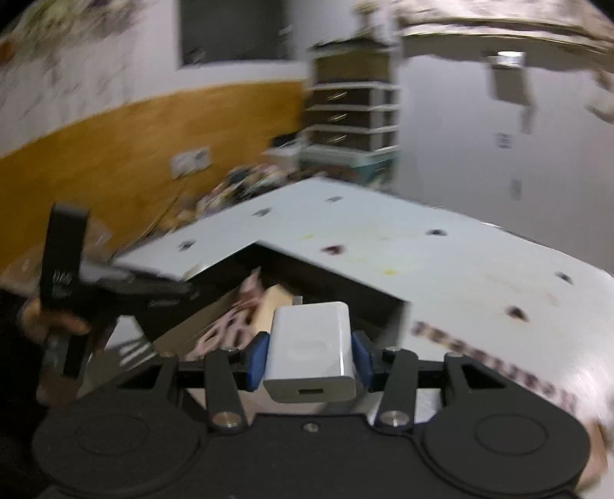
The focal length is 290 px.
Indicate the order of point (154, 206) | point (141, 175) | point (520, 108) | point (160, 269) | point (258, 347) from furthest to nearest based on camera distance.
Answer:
point (154, 206) > point (141, 175) > point (520, 108) > point (160, 269) > point (258, 347)

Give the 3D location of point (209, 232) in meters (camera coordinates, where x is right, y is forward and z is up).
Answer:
(-0.199, 0.522, 0.065)

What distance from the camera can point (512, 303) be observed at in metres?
0.310

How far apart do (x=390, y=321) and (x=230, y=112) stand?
119.3 cm

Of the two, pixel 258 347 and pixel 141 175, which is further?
pixel 141 175

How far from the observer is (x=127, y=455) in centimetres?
3.7

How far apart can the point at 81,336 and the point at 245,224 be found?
392mm

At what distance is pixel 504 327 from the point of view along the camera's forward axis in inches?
10.95

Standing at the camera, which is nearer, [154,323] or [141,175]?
[154,323]

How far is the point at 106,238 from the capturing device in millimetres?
610

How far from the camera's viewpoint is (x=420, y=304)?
0.328 metres

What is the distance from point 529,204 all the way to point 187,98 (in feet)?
4.570

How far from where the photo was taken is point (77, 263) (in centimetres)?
15.9

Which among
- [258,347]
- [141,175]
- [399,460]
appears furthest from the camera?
[141,175]

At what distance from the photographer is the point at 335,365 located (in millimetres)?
108

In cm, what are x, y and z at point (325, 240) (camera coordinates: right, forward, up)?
(2.0, 46.9, 4.1)

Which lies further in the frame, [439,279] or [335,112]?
[335,112]

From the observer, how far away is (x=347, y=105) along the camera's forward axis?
0.976m

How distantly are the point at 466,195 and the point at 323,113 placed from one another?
26.49 inches

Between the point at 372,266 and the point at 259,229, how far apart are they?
22.6 centimetres

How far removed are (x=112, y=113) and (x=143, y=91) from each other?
0.147 meters

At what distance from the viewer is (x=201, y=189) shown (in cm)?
113.7

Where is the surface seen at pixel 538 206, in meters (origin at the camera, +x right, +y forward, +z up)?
(0.836, 0.804, 0.221)
